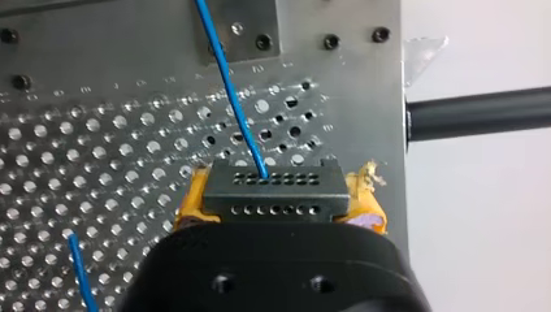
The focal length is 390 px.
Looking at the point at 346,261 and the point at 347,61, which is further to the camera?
the point at 347,61

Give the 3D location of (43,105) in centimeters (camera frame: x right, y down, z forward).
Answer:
(-16.3, -3.9, 27.6)

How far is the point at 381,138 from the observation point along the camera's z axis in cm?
26.3

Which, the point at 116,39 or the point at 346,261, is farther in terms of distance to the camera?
the point at 116,39

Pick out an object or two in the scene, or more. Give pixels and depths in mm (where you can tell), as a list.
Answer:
- blue cable (231, 96)
- black connector (272, 189): 115 mm

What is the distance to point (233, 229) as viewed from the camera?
8.6 cm

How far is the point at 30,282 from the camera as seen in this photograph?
0.315 metres

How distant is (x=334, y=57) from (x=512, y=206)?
0.613 ft

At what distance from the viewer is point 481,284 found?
0.324 metres

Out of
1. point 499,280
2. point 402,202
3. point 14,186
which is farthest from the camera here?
point 499,280

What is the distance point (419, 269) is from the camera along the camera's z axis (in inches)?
12.70

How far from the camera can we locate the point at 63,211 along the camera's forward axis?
11.72 inches

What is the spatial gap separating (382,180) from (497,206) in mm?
108

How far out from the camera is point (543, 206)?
0.998 feet

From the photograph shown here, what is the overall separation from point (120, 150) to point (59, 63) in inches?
2.79

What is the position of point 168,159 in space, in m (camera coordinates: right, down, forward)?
(-0.076, -0.001, 0.280)

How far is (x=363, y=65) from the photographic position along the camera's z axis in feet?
0.828

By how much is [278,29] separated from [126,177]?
151 millimetres
